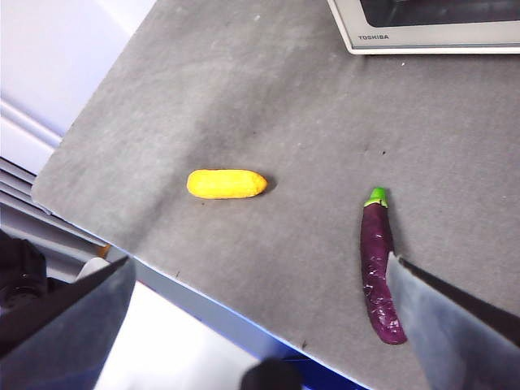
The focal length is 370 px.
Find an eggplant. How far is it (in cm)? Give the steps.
Location: (376, 245)
Opposite edges: (368, 199), (388, 342)
Size in pixels = sqrt((388 - 368)^2 + (342 - 199)^2) = 144 px
True size ≈ 15.2 cm
Distance from the camera = focal length * true size / size in pixels = 370 * 15.2 / 144 = 39.1 cm
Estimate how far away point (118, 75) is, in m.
0.874
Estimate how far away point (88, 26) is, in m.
1.352
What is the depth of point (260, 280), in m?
0.461
